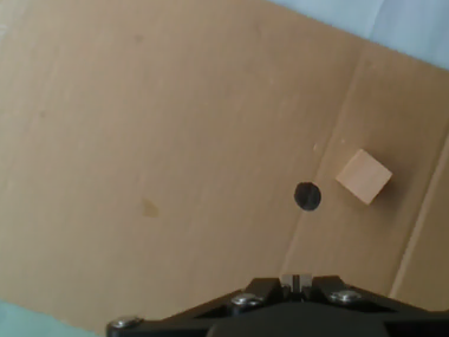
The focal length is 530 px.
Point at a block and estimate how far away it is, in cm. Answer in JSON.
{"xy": [364, 176], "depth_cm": 39.2}
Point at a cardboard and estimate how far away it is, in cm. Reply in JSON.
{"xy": [158, 98], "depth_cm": 41.6}
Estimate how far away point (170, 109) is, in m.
0.42
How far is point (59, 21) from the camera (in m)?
0.41
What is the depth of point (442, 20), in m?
0.43
